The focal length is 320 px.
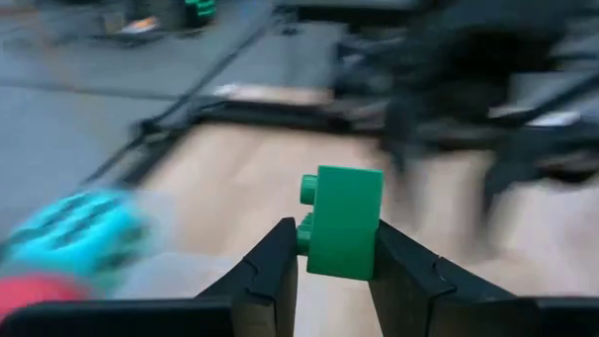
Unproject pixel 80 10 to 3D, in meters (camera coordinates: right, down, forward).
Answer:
(-3.493, -2.524, 5.067)

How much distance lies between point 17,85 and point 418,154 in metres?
3.866

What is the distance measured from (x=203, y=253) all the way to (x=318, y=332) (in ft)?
0.491

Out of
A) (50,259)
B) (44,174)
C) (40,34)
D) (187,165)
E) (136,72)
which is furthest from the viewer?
(40,34)

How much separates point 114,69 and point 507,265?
3705mm

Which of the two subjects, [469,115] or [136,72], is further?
[136,72]

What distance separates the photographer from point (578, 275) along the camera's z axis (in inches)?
12.62

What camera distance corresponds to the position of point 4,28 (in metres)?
4.276

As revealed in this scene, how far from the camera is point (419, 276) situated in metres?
0.066

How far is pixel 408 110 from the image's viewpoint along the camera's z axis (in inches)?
7.66

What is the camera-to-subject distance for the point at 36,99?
266.5cm

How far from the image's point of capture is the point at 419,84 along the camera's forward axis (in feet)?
0.669

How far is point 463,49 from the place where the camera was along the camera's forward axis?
0.626 feet

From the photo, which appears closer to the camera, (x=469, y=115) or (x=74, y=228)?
(x=469, y=115)

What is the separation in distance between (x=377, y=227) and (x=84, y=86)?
3479mm

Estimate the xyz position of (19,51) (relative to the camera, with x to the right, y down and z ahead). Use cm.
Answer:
(-323.0, -134.5, 365.6)

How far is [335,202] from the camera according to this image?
9.2 cm

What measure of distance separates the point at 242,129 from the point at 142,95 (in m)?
2.536

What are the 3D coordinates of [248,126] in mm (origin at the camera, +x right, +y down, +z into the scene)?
(-90, -75, 567)

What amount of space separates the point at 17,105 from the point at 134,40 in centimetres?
169.2

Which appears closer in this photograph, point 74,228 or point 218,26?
point 74,228

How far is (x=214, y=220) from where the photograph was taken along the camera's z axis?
386 mm

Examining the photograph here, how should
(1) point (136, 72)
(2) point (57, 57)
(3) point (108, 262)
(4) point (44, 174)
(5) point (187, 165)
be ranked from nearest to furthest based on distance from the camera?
1. (3) point (108, 262)
2. (5) point (187, 165)
3. (4) point (44, 174)
4. (1) point (136, 72)
5. (2) point (57, 57)
